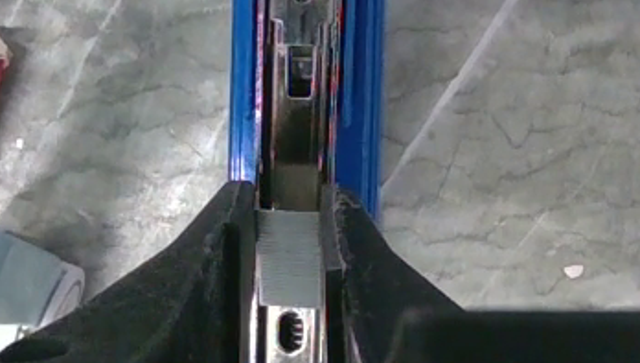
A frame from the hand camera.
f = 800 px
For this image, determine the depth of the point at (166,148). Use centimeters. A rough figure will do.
19 centimeters
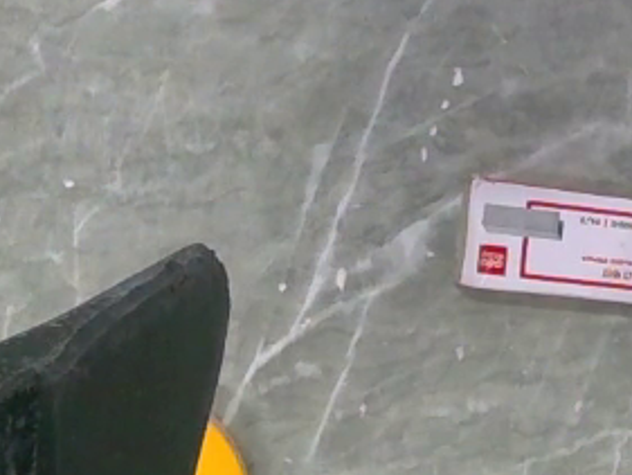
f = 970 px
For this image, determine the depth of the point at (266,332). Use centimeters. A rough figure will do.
34 centimeters
